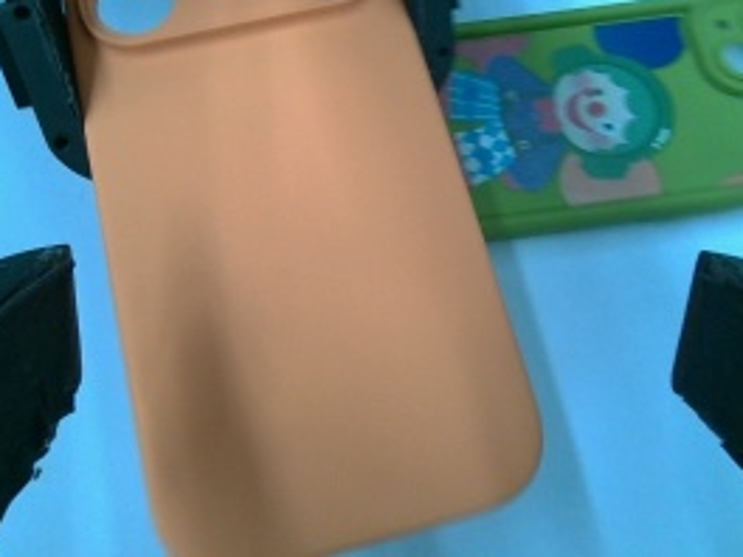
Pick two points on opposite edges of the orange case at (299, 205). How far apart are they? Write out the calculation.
Physical size ≈ 7.3 cm
Opposite edges: (106, 241), (461, 176)
Size in pixels = √((461 − 106)² + (241 − 176)²) = 361 px
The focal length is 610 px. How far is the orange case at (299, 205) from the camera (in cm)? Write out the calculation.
Distance = focal length × physical size / size in pixels = 610 × 7.3 / 361 = 12.3 cm
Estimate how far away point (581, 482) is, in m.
0.168
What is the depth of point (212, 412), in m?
0.114
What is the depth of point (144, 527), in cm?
16.9
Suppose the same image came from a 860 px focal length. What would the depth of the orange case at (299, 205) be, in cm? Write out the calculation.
Distance = focal length × physical size / size in pixels = 860 × 7.3 / 361 = 17.4 cm
